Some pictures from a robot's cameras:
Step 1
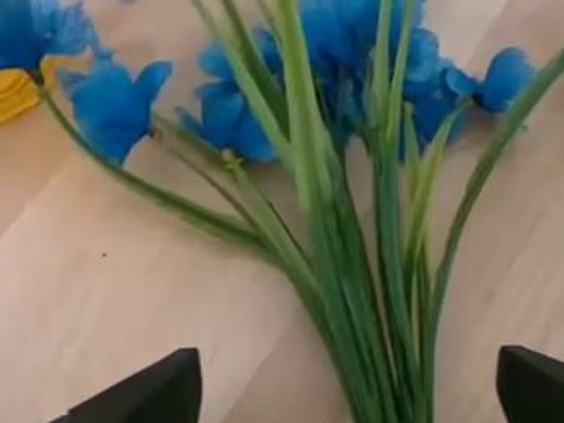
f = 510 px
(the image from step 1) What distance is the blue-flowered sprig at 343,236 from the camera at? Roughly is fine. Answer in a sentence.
I'd estimate 5 inches.
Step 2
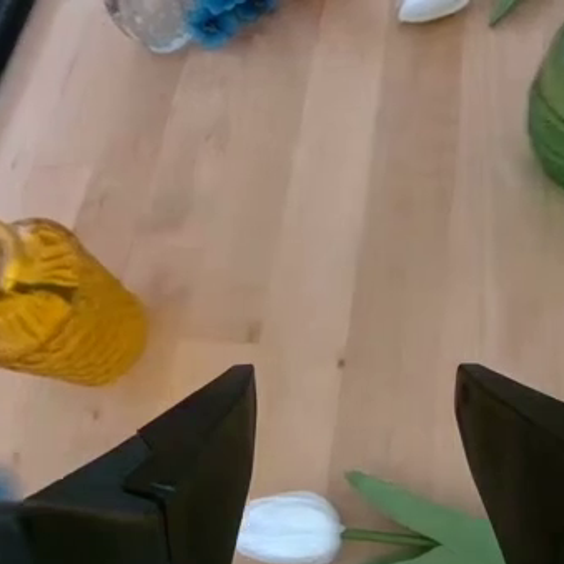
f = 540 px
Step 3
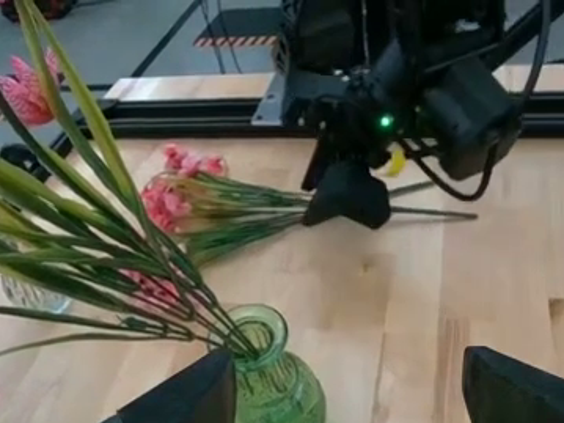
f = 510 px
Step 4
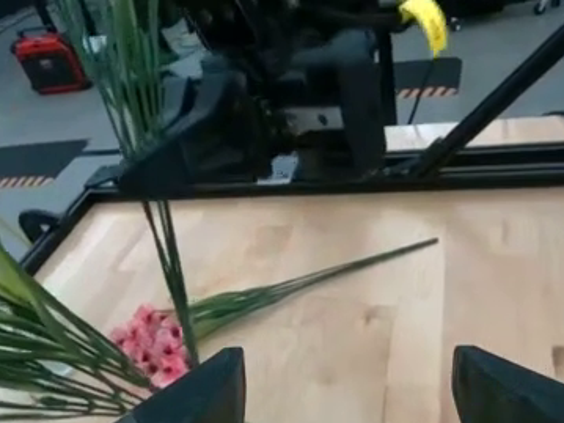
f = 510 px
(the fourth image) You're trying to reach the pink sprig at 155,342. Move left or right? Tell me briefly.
Looks like left.
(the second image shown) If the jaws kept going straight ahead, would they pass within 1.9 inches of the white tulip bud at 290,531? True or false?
false
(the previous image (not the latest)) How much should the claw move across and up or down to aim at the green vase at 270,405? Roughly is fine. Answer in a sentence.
I'd say 1 inch to the left and 5 inches down.
